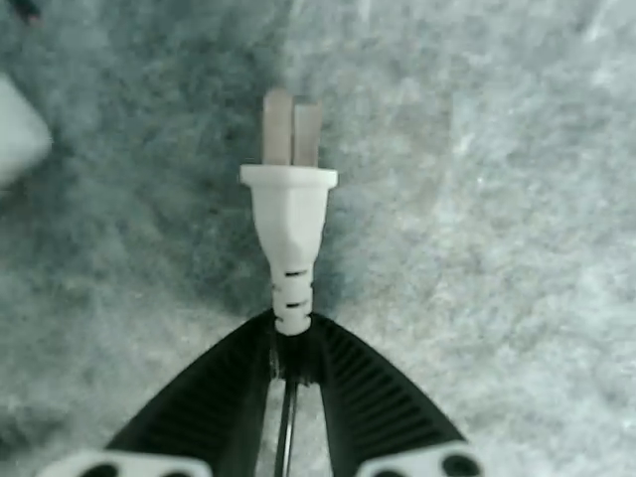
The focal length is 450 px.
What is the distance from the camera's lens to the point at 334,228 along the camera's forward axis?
0.374ft

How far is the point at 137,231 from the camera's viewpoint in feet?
0.378

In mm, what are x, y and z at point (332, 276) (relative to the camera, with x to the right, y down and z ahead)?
(1, 10, 117)

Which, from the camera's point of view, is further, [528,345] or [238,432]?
[528,345]

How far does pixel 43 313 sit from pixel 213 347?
0.053 meters

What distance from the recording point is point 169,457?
7.6 cm

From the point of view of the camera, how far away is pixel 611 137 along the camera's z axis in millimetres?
109

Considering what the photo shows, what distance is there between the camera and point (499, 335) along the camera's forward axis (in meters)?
0.119

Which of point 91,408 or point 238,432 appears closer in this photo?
point 238,432

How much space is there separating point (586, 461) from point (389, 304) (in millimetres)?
74

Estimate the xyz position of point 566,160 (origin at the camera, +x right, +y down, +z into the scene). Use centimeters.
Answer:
(5.8, -1.9, 11.0)

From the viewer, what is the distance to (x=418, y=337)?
0.393ft

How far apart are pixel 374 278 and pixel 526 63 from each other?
63 millimetres

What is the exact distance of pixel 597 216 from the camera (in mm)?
112

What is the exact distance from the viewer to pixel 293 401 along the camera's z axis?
0.110 metres

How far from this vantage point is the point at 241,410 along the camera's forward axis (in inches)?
3.52

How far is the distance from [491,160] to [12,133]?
0.113 metres

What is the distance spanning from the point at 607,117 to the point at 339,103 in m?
0.064

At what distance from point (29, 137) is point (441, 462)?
0.113m

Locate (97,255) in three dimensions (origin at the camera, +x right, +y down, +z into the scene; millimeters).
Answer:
(-60, 4, 117)
